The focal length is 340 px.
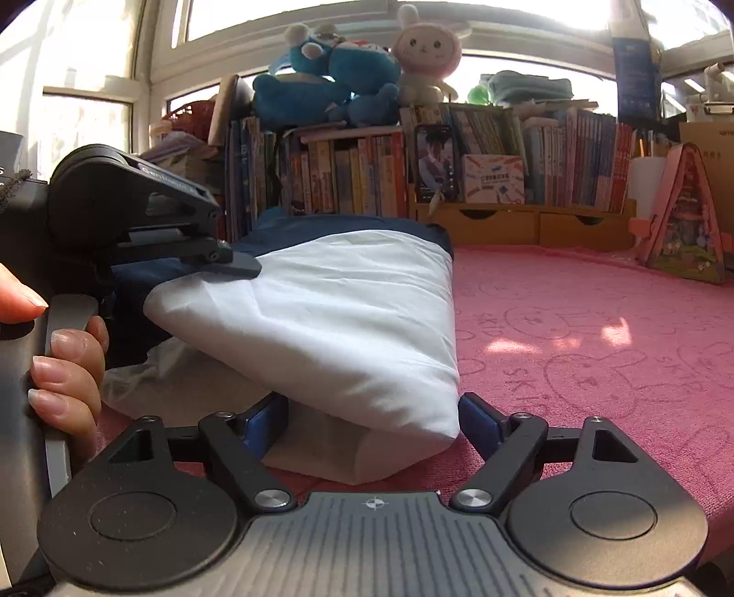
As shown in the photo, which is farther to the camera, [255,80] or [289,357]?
[255,80]

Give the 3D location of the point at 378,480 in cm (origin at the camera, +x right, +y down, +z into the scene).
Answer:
(0.1, 6.0, 11.6)

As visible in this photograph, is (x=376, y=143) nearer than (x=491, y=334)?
No

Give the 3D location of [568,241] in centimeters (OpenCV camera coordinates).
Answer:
(37.1, -14.4, 57.6)

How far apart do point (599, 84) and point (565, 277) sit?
0.70m

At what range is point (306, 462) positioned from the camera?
0.389ft

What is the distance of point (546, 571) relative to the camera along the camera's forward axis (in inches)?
1.42

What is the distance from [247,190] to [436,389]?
60.7 cm

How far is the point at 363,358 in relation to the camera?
114 millimetres

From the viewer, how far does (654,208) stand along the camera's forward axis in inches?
18.06

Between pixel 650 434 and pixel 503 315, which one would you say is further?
pixel 503 315

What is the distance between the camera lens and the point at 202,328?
0.378ft

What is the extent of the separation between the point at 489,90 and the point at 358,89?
0.28 metres

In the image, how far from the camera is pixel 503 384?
0.19 m

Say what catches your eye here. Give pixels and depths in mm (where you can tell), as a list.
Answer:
- phone [436,160]: 601 mm
- pink toy house [683,211]

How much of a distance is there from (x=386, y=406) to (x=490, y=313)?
0.22 meters

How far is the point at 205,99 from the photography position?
54.4 centimetres

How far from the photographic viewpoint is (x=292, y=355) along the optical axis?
112 millimetres
